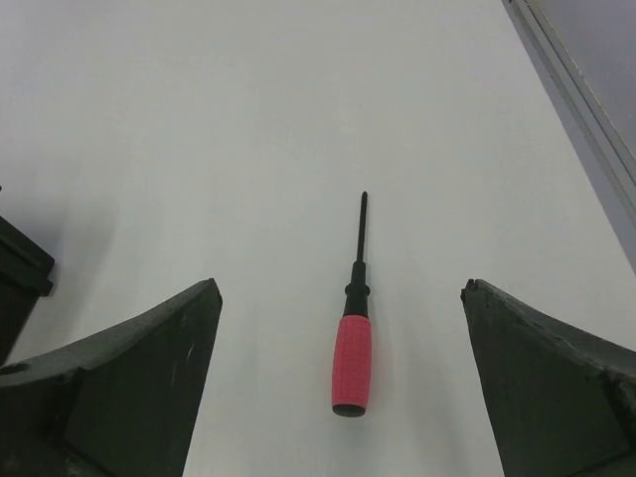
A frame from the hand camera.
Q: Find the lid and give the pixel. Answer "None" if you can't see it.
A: None
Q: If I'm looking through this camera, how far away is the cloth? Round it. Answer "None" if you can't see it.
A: None
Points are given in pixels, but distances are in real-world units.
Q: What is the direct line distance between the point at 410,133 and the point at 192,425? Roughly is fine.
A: approx. 300 millimetres
